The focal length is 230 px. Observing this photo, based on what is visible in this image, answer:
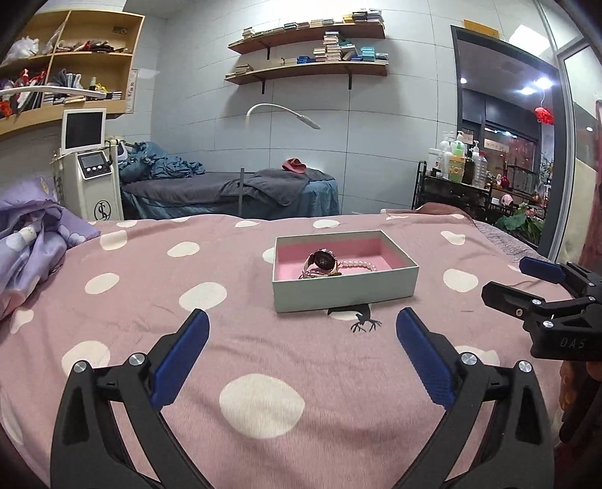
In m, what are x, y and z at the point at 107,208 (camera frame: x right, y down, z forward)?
(-1.187, -0.220, 1.057)

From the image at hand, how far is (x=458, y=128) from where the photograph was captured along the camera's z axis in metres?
1.114

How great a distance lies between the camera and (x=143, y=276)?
0.334m

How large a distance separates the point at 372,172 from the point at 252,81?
1206 mm

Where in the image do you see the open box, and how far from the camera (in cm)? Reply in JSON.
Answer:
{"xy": [346, 291], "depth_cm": 29.5}

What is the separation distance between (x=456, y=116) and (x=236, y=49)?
1.755 metres

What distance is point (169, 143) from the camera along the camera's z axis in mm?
2122

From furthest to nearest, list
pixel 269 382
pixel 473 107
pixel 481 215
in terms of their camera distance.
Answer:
pixel 473 107
pixel 481 215
pixel 269 382

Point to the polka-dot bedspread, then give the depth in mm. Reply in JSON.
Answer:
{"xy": [260, 407], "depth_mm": 154}

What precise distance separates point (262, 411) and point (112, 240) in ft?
1.682

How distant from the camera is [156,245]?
1.479ft

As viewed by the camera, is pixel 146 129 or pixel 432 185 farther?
pixel 146 129

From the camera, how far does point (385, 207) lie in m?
1.508

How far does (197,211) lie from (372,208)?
3.675ft

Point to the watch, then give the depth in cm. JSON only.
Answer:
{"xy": [321, 261], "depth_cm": 39.1}

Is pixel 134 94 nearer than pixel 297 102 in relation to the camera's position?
No

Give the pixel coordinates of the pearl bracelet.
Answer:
(357, 265)

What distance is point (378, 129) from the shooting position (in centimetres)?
134.6

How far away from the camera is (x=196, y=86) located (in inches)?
69.45

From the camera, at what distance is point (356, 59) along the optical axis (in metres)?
1.092

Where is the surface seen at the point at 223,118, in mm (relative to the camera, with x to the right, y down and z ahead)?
(-684, -1108, 1765)
